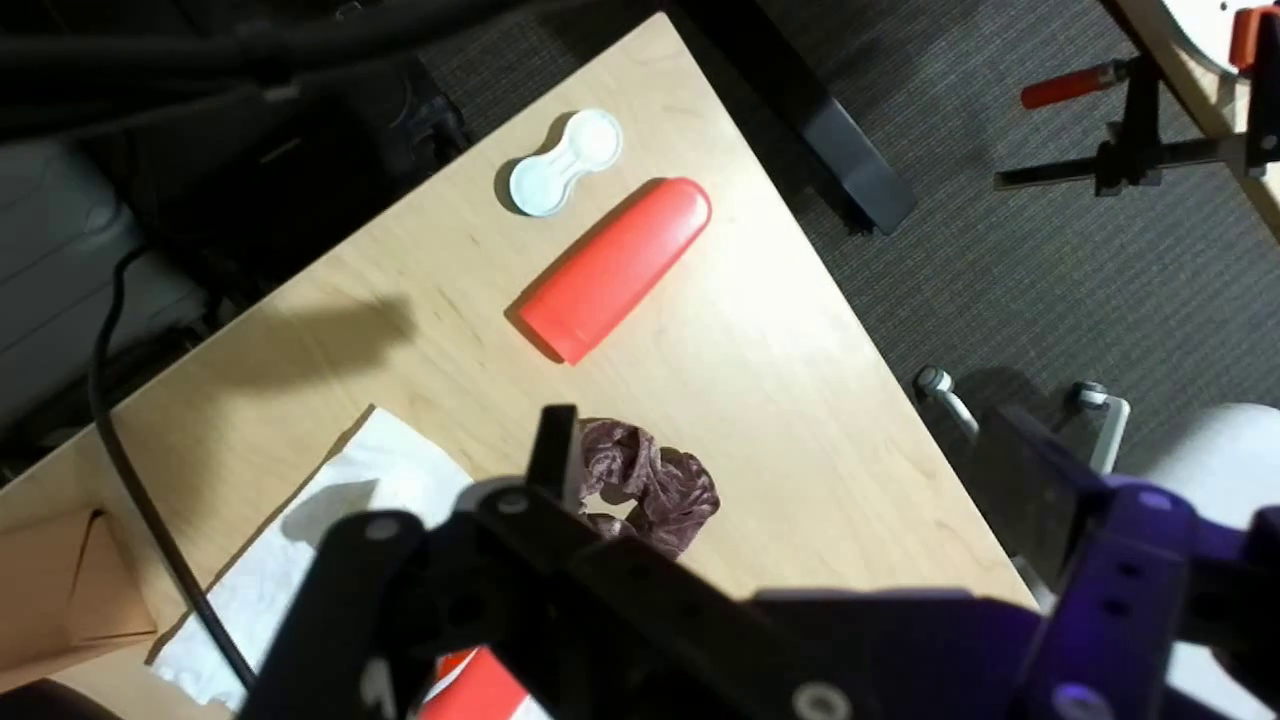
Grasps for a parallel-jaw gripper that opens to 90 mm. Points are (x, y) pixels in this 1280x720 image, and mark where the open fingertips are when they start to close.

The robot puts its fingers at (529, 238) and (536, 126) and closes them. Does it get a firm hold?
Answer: Yes

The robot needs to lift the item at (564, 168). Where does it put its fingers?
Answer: [[534, 126], [595, 201]]

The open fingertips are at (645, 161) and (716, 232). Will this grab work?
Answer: No

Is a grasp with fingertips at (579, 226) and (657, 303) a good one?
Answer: Yes

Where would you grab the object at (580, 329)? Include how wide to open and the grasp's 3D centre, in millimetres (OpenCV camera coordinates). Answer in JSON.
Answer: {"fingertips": [[582, 220], [658, 306]], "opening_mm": 62, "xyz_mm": [-12, -53, 393]}

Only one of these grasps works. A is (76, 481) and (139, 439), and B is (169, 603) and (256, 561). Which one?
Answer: B

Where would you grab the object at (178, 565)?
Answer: [[163, 565], [218, 537]]

